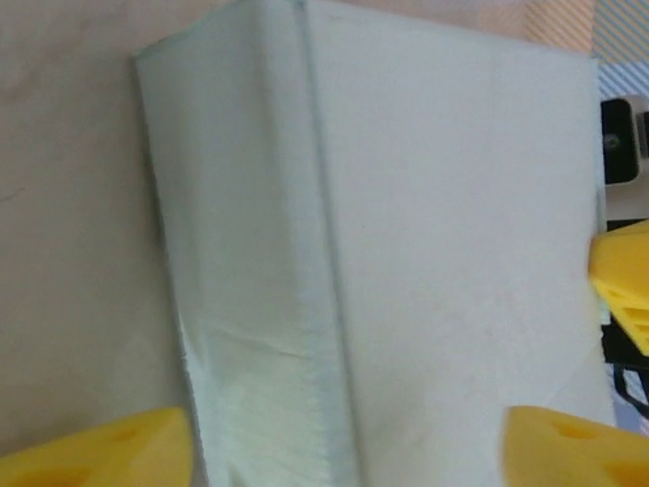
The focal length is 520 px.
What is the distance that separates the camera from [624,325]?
0.613 feet

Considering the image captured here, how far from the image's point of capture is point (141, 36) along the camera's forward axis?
98 mm

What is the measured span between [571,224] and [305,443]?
120mm

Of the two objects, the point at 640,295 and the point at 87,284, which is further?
the point at 640,295

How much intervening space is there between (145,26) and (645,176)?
24.2 centimetres

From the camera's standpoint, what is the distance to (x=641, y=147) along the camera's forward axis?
0.780 ft

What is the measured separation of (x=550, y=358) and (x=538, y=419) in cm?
7.7

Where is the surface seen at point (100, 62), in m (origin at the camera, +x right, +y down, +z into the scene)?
(-0.039, -0.032, 0.090)

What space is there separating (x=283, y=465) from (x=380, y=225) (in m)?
0.046

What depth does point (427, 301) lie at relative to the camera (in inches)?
3.93

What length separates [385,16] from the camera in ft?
0.291

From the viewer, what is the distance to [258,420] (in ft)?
0.308

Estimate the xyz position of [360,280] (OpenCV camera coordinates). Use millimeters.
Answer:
(6, 6, 85)

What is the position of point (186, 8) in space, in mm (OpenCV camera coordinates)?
(-29, -49, 108)

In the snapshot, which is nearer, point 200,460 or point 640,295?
point 200,460

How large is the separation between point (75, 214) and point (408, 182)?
0.192 ft

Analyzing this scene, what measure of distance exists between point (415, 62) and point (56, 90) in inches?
2.44

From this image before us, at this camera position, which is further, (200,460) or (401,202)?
(200,460)

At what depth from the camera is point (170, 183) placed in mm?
97

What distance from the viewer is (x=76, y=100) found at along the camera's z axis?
86mm

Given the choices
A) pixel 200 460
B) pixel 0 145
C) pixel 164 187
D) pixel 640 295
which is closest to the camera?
pixel 0 145

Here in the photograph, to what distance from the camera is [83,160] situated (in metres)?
0.088

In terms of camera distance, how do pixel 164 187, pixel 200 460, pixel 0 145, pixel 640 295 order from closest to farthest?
pixel 0 145
pixel 164 187
pixel 200 460
pixel 640 295
